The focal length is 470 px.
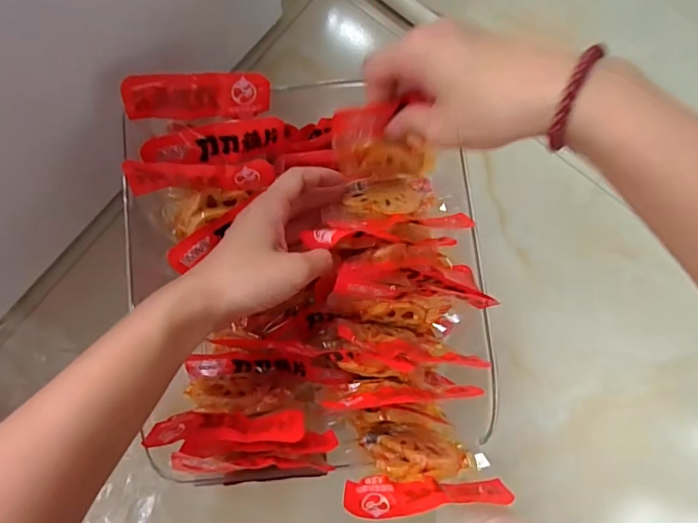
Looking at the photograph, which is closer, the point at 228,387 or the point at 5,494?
the point at 5,494

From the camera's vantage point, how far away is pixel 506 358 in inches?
19.24

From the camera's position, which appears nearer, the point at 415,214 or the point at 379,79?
the point at 379,79

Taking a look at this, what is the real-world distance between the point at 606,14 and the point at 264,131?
43.8 centimetres

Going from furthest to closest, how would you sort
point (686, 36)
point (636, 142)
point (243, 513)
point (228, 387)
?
point (686, 36) > point (243, 513) > point (228, 387) > point (636, 142)

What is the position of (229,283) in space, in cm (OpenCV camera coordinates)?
(-6.7, 1.2, 25.9)

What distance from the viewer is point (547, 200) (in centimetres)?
48.3

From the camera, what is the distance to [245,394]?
342 millimetres

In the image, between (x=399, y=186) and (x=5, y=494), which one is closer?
(x=5, y=494)

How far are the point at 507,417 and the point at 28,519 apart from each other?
16.55 inches

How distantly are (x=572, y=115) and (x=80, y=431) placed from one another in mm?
261

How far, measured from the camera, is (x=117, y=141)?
16.38 inches

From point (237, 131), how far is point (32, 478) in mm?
246

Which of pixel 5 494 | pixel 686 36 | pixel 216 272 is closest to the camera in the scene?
pixel 5 494

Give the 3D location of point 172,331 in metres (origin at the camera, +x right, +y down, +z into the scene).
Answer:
(-0.093, 0.037, 0.242)

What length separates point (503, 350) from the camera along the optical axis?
48.9 centimetres

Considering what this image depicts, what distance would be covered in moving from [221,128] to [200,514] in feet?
1.14

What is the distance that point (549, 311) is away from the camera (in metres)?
0.49

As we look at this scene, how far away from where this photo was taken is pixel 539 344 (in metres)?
0.49

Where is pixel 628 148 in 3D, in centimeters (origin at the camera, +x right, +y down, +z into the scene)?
(12.3, -5.0, 21.4)

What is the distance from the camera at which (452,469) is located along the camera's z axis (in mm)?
327

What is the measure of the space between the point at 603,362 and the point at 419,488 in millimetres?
267

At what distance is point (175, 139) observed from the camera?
1.091 ft
